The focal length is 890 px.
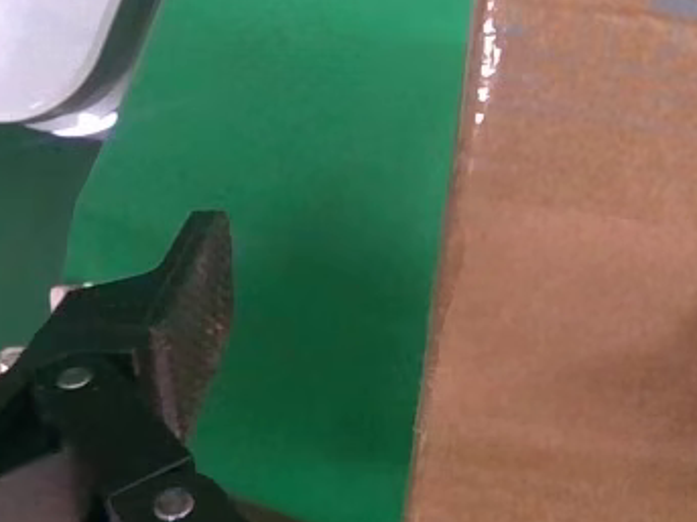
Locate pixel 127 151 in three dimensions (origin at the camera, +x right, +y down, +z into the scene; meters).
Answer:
(-0.095, -0.048, 0.396)

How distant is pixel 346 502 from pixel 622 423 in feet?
0.865

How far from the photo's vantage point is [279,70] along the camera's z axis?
14.90 inches

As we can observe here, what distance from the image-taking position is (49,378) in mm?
110

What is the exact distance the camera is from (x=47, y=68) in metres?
0.734

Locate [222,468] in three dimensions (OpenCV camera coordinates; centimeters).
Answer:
(-5.2, 8.7, 39.1)

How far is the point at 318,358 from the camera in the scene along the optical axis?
0.380 metres

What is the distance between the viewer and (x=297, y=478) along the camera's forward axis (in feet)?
1.259

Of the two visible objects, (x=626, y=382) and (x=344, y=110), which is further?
(x=344, y=110)

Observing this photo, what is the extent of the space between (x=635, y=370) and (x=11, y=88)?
0.702 m

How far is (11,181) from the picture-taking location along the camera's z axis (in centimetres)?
108.8

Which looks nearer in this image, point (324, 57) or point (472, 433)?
point (472, 433)

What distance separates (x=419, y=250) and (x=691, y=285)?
0.795 feet

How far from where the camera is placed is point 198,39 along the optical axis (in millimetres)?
386

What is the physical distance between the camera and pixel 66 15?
2.390 feet

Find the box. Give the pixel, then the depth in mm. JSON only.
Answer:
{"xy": [626, 250], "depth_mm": 127}

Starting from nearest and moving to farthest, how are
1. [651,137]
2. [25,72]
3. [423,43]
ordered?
[651,137]
[423,43]
[25,72]

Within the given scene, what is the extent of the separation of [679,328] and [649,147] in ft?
0.089
